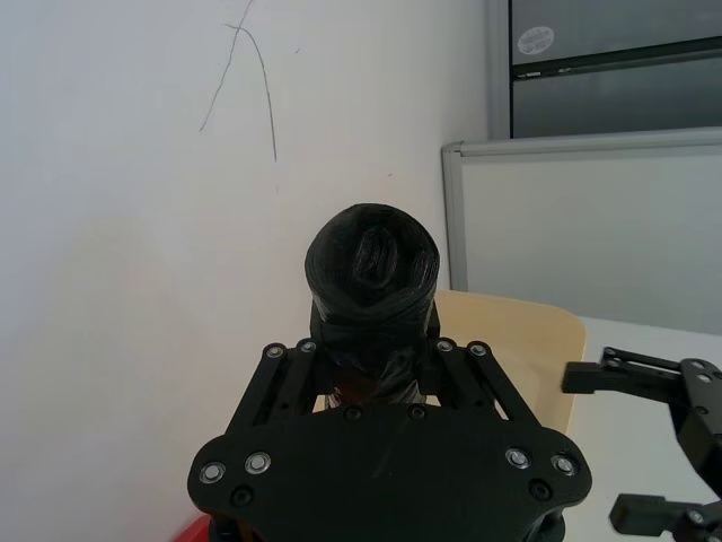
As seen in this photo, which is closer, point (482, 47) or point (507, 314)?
point (507, 314)

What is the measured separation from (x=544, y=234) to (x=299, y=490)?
74.9 centimetres

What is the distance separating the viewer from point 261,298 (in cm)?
41.5

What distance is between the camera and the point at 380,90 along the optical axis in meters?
0.548

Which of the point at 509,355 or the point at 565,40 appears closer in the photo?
the point at 509,355

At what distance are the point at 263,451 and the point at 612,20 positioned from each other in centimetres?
120.3

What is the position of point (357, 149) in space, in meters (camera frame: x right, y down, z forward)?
(-0.003, -0.144, 0.519)

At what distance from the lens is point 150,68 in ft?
0.910

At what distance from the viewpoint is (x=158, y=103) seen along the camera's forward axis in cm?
28.7

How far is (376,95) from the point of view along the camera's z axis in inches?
21.30

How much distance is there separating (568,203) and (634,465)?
16.21 inches

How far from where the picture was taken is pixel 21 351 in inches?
9.45

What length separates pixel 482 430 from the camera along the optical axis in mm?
107

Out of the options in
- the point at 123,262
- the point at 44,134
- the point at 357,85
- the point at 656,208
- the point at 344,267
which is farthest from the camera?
the point at 656,208

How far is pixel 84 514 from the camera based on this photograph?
10.96 inches

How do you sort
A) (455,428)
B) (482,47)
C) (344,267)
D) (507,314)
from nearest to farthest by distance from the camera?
(455,428)
(344,267)
(507,314)
(482,47)

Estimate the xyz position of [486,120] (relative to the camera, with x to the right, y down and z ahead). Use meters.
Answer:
(0.290, -0.348, 1.010)

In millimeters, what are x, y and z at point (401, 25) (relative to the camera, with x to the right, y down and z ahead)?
(53, -321, 572)

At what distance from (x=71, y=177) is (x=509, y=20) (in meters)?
1.085

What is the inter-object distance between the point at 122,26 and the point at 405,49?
1.391 ft

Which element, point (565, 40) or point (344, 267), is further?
point (565, 40)

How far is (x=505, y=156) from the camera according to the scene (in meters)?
0.723

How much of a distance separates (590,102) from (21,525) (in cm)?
121.9
